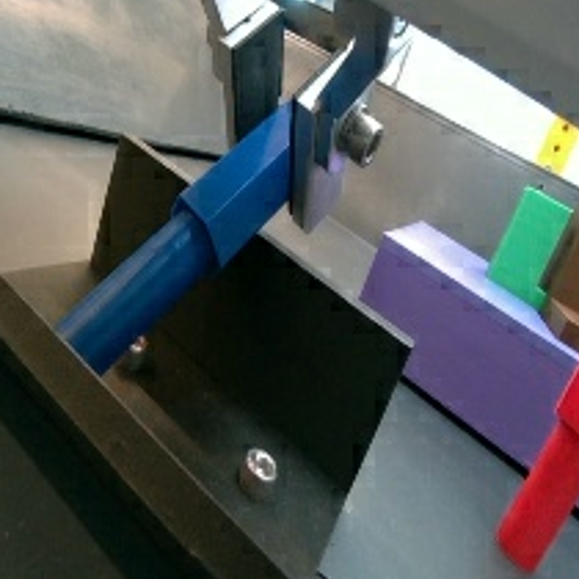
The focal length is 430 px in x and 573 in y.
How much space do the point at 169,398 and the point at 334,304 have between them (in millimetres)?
55

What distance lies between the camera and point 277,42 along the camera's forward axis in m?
0.14

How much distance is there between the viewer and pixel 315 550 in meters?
0.12

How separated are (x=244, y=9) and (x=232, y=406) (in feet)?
0.31

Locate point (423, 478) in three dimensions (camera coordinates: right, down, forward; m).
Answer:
(0.055, 0.059, 0.185)

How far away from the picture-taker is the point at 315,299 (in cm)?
13.6

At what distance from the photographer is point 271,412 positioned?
0.476 ft

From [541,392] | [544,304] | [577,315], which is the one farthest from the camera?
[544,304]

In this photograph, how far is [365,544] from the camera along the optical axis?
0.452 ft

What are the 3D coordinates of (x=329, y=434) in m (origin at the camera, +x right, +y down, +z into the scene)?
(0.012, 0.034, 0.139)

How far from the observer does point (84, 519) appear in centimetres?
9.5

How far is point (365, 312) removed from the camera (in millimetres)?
132

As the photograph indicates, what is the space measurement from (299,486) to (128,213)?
0.10 metres

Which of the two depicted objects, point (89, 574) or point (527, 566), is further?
point (527, 566)

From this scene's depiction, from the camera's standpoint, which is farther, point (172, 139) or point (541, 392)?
point (172, 139)

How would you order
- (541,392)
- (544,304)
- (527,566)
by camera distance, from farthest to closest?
(544,304), (541,392), (527,566)

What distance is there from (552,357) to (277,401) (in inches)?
6.20

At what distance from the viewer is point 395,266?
0.25 metres

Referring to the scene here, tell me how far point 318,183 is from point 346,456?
0.06m

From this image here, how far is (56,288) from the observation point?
145 mm

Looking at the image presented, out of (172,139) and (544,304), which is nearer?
(544,304)

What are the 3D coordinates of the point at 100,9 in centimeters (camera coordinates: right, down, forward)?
(-16.9, -18.9, 36.5)

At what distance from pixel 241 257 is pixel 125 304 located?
0.05m
